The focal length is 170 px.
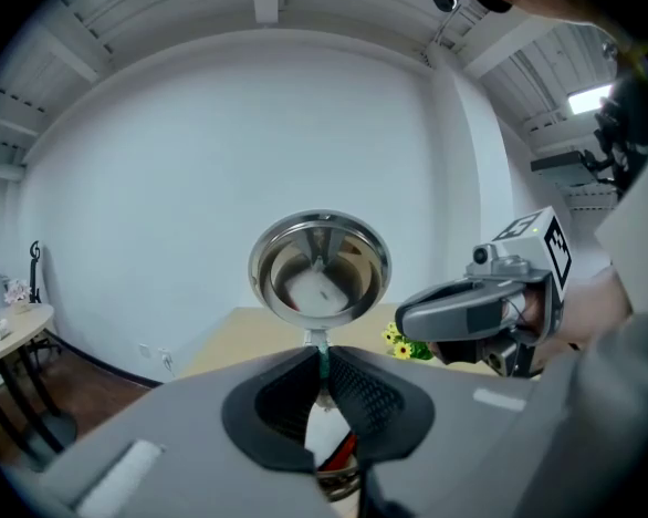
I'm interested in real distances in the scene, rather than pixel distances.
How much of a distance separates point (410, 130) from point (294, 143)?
73.1 cm

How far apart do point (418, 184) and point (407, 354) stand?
942 millimetres

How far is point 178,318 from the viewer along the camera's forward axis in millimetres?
737

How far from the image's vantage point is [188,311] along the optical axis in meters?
0.748

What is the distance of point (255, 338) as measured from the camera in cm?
57.2

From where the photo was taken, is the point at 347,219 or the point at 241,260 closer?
the point at 347,219

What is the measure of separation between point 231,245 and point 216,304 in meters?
0.340

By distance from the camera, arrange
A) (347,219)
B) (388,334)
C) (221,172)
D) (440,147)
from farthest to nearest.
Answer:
(440,147) > (221,172) > (388,334) > (347,219)

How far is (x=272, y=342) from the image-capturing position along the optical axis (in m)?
0.553

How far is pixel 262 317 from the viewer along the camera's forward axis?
2.418ft

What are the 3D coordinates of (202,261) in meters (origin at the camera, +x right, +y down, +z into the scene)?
(-0.618, 0.014, 0.735)

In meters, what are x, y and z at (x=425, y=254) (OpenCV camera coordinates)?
(0.617, -0.030, 0.938)

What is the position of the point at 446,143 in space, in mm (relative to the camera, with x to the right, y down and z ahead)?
(815, -759, 837)

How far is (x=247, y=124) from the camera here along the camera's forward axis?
0.669 m

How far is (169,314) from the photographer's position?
0.722 metres

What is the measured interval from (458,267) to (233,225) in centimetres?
128.0

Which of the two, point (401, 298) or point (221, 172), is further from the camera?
point (401, 298)

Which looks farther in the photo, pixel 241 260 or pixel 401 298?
pixel 401 298

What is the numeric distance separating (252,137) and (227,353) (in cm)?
96.0

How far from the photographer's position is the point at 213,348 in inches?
18.94

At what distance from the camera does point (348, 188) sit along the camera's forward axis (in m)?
0.814

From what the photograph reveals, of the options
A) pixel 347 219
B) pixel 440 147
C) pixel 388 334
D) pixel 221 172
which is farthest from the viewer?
pixel 440 147

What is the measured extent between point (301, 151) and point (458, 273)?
44.33 inches
